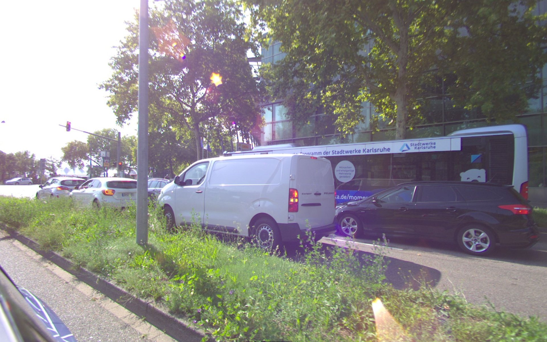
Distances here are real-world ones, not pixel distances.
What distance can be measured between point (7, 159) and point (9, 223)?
92574 millimetres

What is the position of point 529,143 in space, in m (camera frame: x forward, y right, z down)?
(7.32, 6.69, -0.67)

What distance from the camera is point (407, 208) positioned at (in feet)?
21.1

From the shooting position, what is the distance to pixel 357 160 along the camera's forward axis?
1099 centimetres

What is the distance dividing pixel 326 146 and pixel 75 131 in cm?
2361

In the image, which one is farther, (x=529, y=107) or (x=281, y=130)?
(x=281, y=130)

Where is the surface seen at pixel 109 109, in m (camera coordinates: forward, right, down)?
(23.11, -13.01, -4.82)

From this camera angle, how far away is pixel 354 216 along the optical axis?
7.12m

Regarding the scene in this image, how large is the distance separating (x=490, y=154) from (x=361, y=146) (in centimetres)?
416

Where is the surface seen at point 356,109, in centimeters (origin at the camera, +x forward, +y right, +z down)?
(1872, 577, -389)

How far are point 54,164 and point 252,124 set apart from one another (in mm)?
79607

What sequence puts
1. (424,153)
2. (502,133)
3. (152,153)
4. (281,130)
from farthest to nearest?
(152,153) → (281,130) → (424,153) → (502,133)

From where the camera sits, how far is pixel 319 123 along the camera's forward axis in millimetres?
18135

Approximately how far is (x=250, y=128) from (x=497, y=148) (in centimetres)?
2038

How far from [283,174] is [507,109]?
1264 cm

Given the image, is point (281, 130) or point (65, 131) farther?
point (281, 130)

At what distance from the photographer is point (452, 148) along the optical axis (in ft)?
27.2

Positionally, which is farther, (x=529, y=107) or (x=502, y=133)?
(x=529, y=107)

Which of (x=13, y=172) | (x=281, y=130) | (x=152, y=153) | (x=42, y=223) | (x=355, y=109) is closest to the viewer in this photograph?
(x=42, y=223)

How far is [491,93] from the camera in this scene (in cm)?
1022

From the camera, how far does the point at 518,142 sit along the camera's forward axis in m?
7.40

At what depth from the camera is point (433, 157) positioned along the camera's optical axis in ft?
28.1

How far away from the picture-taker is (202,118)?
22889mm
